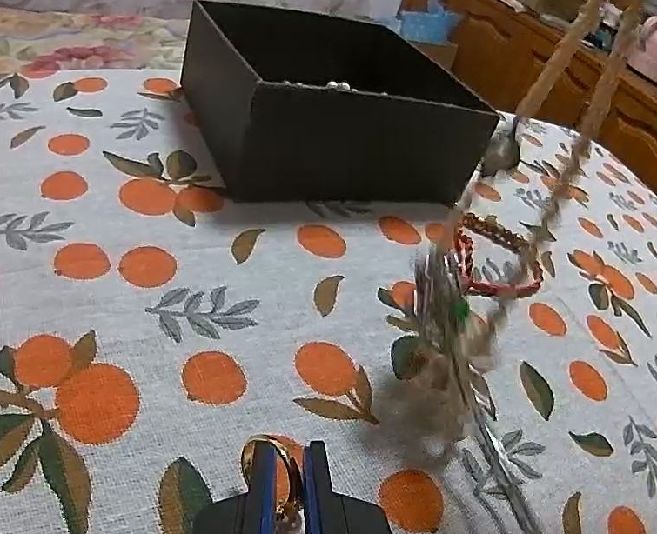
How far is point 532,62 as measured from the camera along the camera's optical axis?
160.4 cm

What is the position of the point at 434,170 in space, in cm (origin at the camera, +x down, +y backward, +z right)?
(-4.9, -26.0, 5.3)

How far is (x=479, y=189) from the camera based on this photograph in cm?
31.0

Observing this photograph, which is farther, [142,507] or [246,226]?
[246,226]

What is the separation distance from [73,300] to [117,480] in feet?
0.22

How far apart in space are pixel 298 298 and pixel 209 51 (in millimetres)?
137

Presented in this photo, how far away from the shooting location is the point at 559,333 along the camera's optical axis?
228mm

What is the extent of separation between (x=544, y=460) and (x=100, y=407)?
0.484 ft

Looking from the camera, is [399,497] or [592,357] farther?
[592,357]

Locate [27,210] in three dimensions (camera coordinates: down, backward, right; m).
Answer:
(-0.025, -0.189, -0.119)

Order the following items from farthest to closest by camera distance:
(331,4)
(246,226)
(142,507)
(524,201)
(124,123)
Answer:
(331,4)
(524,201)
(124,123)
(246,226)
(142,507)

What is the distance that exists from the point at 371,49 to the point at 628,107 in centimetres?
132.3

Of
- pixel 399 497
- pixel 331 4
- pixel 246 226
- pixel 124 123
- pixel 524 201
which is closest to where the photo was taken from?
pixel 399 497

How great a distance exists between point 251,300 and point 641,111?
149.3 centimetres

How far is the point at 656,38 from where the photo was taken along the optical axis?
55.11 inches

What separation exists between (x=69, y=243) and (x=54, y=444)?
85mm

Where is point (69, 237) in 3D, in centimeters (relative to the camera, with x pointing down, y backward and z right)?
(-1.3, -18.5, -9.7)

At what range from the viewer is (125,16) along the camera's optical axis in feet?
3.93

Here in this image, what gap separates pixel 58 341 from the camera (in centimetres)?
14.9

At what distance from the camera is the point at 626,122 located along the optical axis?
1.32m

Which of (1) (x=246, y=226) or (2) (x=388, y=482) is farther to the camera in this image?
(1) (x=246, y=226)

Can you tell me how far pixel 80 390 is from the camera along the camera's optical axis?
13.9 cm

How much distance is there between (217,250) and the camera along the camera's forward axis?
0.20 metres
